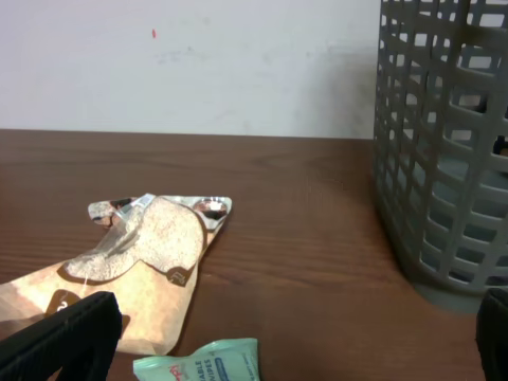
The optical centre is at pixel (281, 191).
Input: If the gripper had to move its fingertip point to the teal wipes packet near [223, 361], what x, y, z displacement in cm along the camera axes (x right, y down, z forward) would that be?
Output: (-3.7, 7.8, 13.1)
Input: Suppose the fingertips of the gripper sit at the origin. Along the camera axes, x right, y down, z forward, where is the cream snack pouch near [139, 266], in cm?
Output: (-12.8, 3.4, 21.4)
